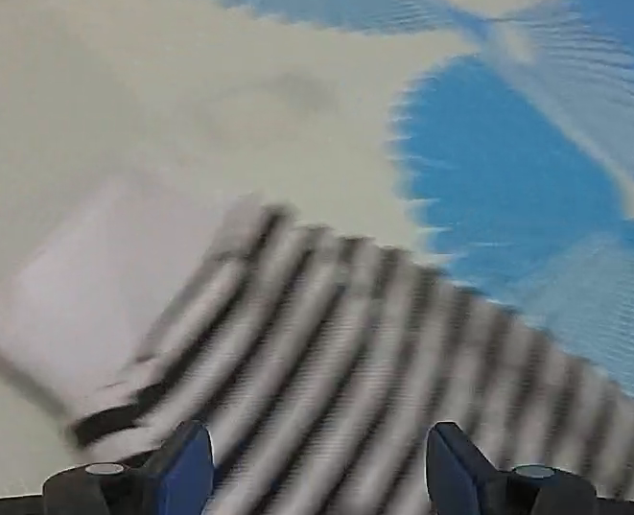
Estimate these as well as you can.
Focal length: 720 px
Query: Depth reading at pixel <52, 367>? Roughly is fine. Tell me briefly.
Result: Approximately 189 mm.
Query: what depth is the black-and-white striped garment at <395, 385> at
Roughly is fine. Tell me briefly.
Result: Close to 203 mm.
Query: Calculate the distance from the black-and-white striped garment at <395, 385> to pixel <52, 367>. Roughly is fine. Tell me briefly.
Result: Just about 98 mm.
Query: From this vantage point, how far off is pixel <626, 362>? Roughly is fine. Tell me briefly.
Result: Roughly 247 mm from the viewpoint.
Query: How much distance lies between pixel <407, 221> and pixel <299, 491>, point to point? Roughly is fine. Tell me briefly.
Result: Straight line: 115 mm.
Query: Would you say pixel <299, 491> is behind pixel <583, 27>, depth-wise, from the camera's view? Answer yes or no.
Result: No.
